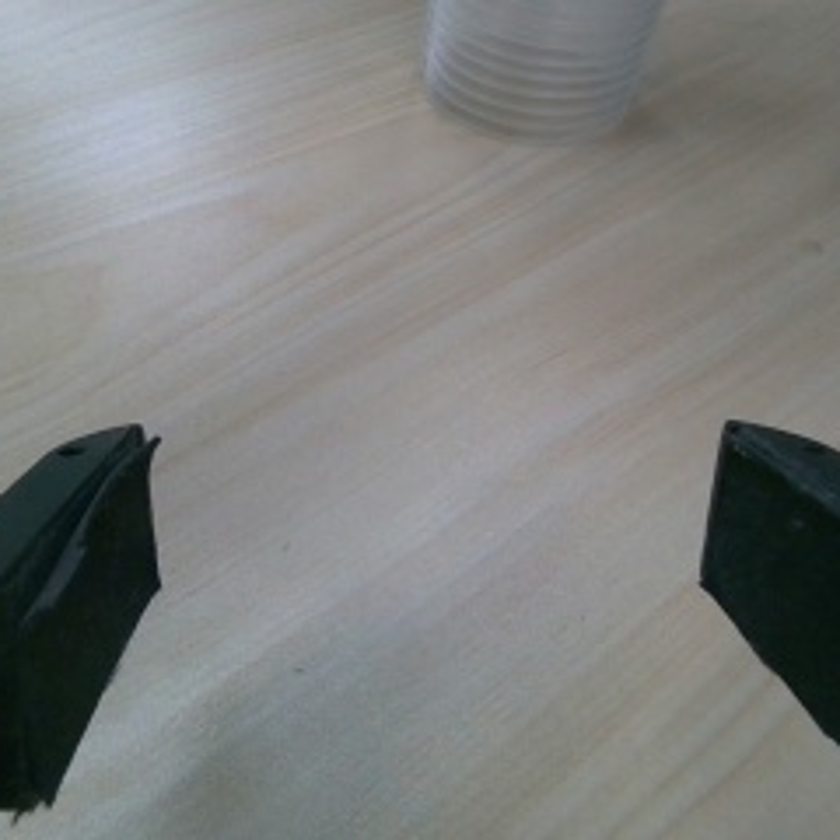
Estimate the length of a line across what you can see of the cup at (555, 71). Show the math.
Actual span ≈ 6.6 cm
Endpoints: (425, 71), (638, 71)
Apparent span = 638 - 425 = 213 px
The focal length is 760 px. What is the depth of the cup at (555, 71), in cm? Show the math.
Distance from the camera = focal length * actual span / apparent span = 760 * 6.6 / 213 = 23.5 cm
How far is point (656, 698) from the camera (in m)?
0.140
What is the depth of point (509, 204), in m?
0.222
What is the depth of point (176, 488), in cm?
16.0
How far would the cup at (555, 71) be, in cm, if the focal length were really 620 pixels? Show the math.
Distance from the camera = focal length * actual span / apparent span = 620 * 6.6 / 213 = 19.2 cm
